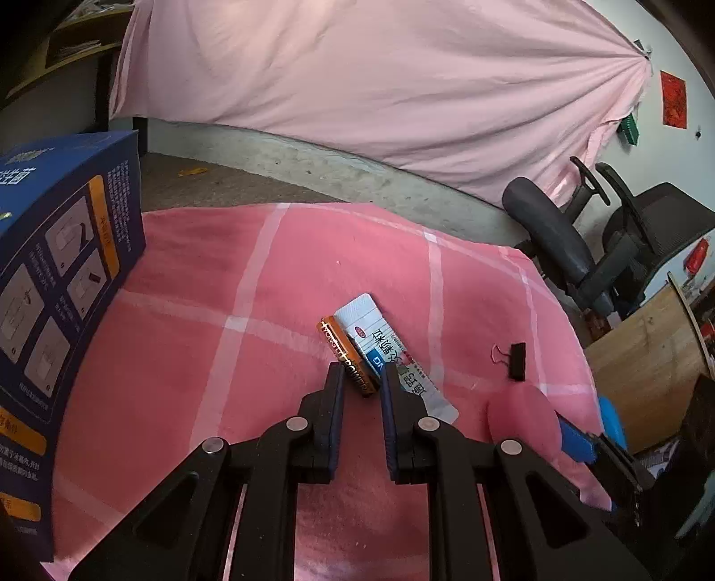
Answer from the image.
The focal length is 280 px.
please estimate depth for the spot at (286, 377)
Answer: 106 millimeters
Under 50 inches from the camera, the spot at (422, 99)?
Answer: yes
